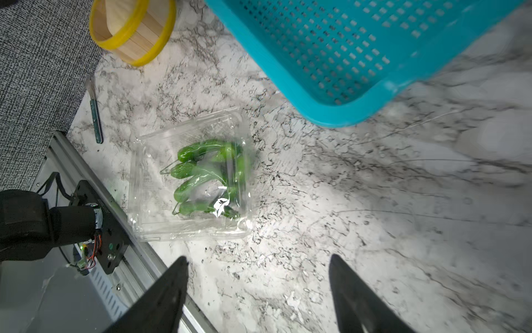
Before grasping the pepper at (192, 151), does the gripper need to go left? Yes.
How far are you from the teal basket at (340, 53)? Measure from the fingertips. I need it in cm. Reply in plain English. The Euclidean distance from the gripper fingertips to the teal basket at (340, 53) is 24.3 cm.
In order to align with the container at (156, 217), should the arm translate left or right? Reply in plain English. Measured against the claw, the container at (156, 217) lies left.
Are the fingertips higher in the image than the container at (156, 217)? No.
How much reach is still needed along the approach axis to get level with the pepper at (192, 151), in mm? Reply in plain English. Along the gripper's pointing direction, the pepper at (192, 151) lies ahead of the fingertips by 176 mm.
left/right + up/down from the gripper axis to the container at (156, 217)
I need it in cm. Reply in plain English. To line the gripper up with the container at (156, 217) in its own frame, it should move 17.3 cm left and 12.9 cm down.
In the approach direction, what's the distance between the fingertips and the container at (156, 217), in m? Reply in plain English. The remaining forward travel before the fingers are even with the container at (156, 217) is 0.175 m.
